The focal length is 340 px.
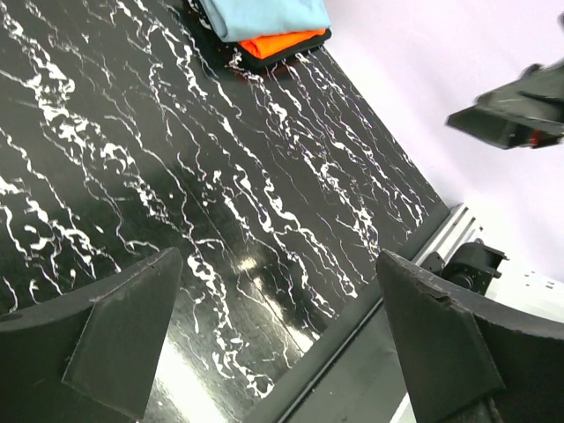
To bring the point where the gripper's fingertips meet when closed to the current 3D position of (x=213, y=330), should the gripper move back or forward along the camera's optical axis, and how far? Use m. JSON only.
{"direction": "forward", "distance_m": 0.286}

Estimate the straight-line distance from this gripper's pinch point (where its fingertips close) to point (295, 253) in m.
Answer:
0.397

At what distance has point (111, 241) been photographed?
16.48 inches

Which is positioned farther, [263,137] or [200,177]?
[263,137]

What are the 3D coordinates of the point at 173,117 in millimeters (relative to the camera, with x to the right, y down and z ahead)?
(-172, -151, 533)

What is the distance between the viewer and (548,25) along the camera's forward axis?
59.5 centimetres

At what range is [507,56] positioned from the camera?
0.650m

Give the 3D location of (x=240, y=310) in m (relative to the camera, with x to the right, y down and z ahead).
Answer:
(-0.058, 0.129, 0.463)

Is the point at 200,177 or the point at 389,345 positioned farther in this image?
the point at 389,345

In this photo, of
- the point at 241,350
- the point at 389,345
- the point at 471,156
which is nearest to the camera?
the point at 241,350

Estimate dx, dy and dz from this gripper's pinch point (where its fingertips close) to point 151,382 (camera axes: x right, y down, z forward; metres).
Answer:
(-0.045, 0.040, -0.029)

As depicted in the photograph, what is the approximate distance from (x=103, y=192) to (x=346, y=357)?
0.411m

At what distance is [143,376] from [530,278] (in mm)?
560

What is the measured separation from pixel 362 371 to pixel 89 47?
63.7 cm

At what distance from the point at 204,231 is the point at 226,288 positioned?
86 millimetres

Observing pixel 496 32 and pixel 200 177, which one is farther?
pixel 496 32

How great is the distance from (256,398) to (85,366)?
399 mm

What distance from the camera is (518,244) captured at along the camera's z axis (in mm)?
800

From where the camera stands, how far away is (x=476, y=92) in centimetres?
71.0

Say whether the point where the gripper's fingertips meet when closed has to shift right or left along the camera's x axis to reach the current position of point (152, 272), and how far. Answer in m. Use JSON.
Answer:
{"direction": "left", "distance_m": 0.043}

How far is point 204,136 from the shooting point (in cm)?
54.7

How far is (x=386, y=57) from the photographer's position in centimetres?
79.6

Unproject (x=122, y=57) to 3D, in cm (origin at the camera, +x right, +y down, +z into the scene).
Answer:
(-25.2, -24.6, 53.2)

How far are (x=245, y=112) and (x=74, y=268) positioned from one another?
37.1cm

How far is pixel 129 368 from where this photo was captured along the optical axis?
103 mm

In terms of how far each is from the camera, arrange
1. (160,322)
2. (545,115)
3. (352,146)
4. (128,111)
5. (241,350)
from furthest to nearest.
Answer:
1. (352,146)
2. (128,111)
3. (241,350)
4. (545,115)
5. (160,322)

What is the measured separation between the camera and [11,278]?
35.8 centimetres
